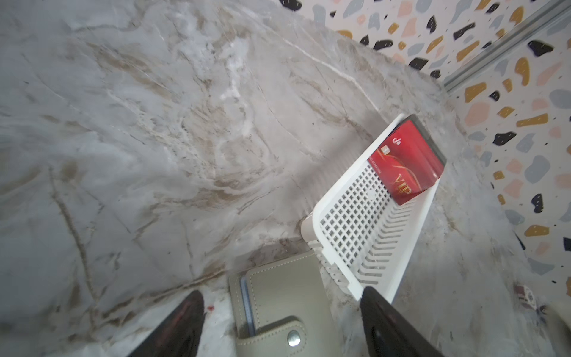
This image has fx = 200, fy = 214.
The image puts the credit cards near (405, 164) at a depth of 11 in.
To fit around the credit cards near (405, 164), the fingers should spread 4 in.
